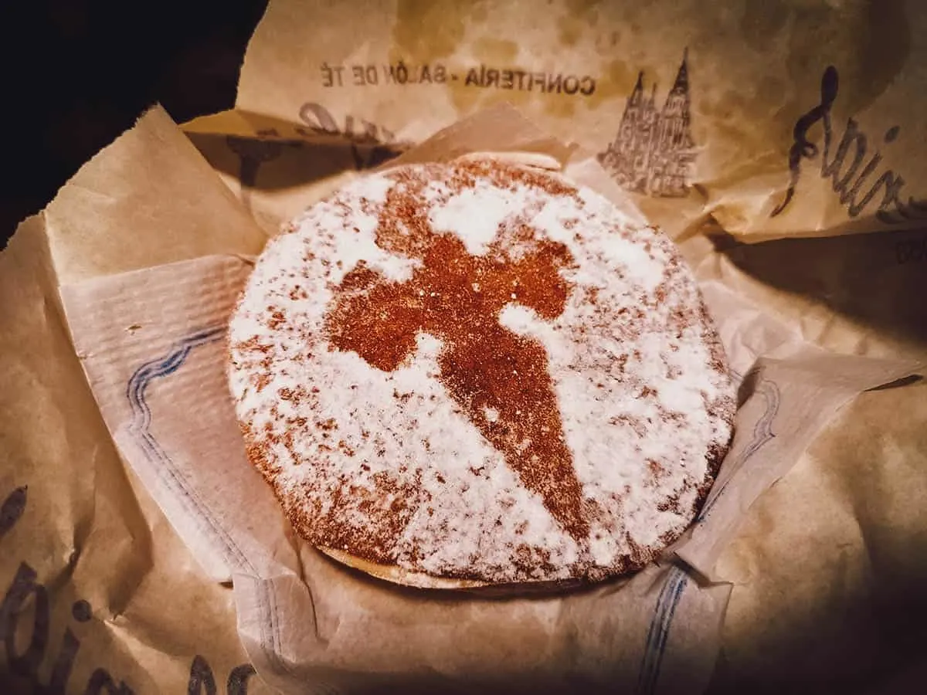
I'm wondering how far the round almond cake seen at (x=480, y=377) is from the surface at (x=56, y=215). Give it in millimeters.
98 mm.
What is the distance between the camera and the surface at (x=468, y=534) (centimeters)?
17.5 cm.
